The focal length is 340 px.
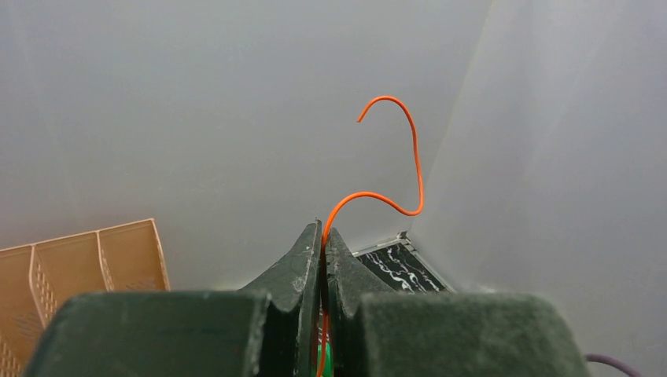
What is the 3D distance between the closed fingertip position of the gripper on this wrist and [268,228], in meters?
0.647

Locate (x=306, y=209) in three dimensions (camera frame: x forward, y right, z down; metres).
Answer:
(0.805, -0.050, 0.041)

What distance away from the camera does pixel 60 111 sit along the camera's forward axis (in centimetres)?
47.2

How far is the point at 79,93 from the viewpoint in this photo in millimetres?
472

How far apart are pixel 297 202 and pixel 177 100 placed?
1.116 feet

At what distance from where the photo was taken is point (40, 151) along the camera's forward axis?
0.484 m

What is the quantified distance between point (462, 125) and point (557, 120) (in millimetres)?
224

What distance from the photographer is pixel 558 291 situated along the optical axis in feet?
2.281

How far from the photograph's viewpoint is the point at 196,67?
52.6 cm

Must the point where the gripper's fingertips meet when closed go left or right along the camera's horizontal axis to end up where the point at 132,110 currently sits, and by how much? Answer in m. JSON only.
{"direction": "left", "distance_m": 0.295}

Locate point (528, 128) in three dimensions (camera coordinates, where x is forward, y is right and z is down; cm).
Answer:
(69.6, 41.6, -13.1)

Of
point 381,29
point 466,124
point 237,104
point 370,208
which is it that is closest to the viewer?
point 237,104

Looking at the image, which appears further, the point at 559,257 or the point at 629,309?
the point at 559,257

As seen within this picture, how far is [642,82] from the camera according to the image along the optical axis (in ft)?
1.734

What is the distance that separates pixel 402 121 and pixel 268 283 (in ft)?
2.535

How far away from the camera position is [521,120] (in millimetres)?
707

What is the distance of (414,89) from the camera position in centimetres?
77.0

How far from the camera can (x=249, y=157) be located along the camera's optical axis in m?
0.659

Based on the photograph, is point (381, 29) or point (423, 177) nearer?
point (381, 29)

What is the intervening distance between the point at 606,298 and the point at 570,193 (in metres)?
0.201

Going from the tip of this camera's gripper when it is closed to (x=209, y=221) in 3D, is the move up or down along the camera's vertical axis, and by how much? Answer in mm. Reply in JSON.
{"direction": "down", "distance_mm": 42}

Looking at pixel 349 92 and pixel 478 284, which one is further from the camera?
pixel 478 284

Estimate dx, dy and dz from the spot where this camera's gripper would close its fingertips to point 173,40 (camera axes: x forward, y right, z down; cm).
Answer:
(34.4, -22.3, -23.9)

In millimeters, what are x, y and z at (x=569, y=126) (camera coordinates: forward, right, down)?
(629, 454, -122)

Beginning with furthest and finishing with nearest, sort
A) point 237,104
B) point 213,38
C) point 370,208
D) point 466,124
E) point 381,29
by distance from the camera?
1. point 370,208
2. point 466,124
3. point 381,29
4. point 237,104
5. point 213,38

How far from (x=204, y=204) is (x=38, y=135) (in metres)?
0.275

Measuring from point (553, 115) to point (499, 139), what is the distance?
0.408ft
